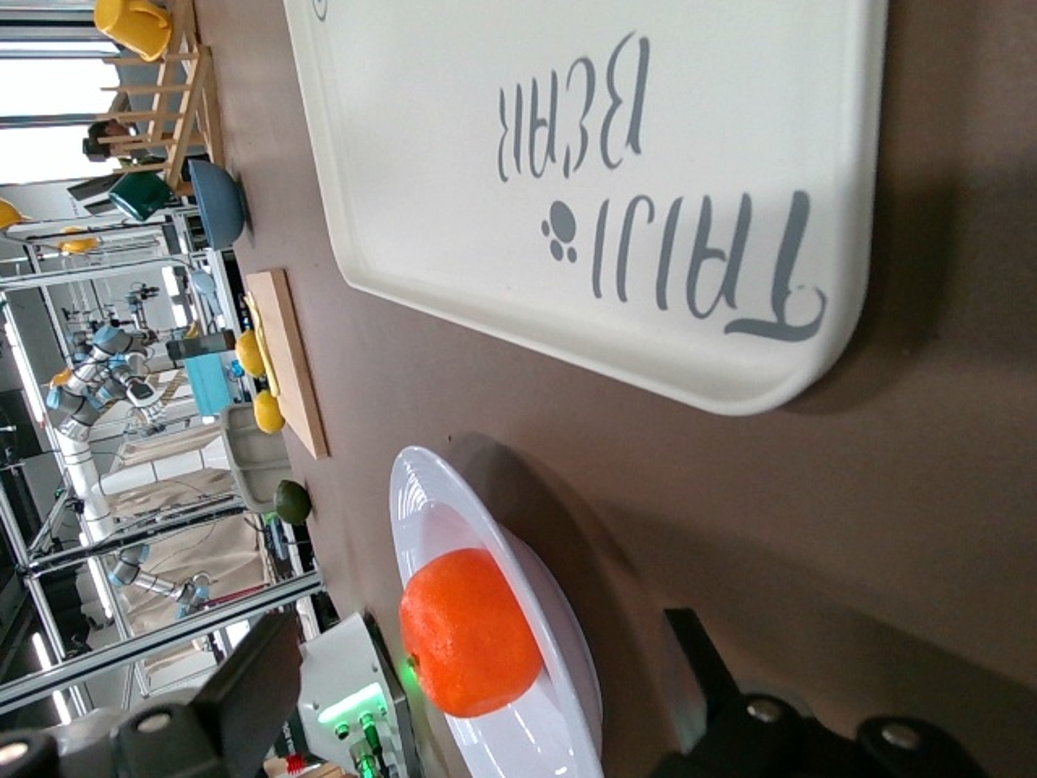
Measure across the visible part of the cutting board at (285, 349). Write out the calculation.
Physical size ≈ 24.4 cm
Opposite edges: (265, 273), (314, 458)
Size in pixels = √((314 - 265)² + (458 - 273)²) = 191 px
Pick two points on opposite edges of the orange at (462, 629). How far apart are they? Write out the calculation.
Physical size ≈ 6.9 cm
Opposite edges: (432, 562), (498, 708)
Size in pixels = √((498 - 432)² + (708 - 562)²) = 160 px
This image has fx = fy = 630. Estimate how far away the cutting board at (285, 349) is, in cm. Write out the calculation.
Distance from the camera = focal length · physical size / size in pixels = 630 · 24.4 / 191 = 80.5 cm
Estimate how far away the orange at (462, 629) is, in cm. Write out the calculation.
Distance from the camera = focal length · physical size / size in pixels = 630 · 6.9 / 160 = 27.2 cm
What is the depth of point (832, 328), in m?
0.117
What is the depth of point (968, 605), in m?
0.115
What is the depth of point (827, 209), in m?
0.115
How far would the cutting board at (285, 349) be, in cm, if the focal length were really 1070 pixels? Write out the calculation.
Distance from the camera = focal length · physical size / size in pixels = 1070 · 24.4 / 191 = 136.7 cm
